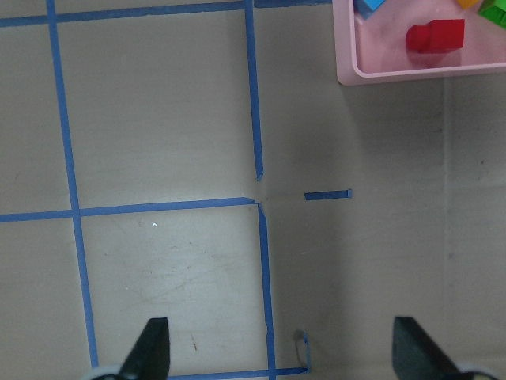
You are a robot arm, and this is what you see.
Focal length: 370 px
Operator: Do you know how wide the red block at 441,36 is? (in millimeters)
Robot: about 36 mm
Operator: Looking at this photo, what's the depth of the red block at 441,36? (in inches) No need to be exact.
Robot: about 17 in
